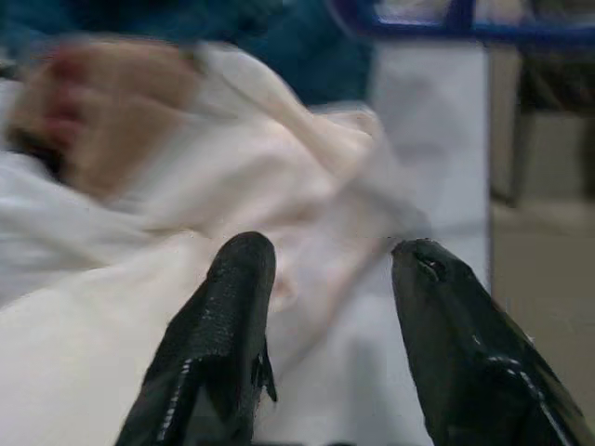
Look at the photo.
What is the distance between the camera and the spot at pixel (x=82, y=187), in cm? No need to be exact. 19 centimetres
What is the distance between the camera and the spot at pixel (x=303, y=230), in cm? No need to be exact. 17 centimetres
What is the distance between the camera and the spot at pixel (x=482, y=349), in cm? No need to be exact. 6 centimetres
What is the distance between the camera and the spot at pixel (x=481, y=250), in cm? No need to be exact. 17 centimetres
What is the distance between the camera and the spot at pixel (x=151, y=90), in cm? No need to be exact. 17 centimetres
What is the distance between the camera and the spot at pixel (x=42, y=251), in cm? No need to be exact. 19 centimetres
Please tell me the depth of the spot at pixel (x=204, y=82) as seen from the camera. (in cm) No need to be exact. 18 centimetres
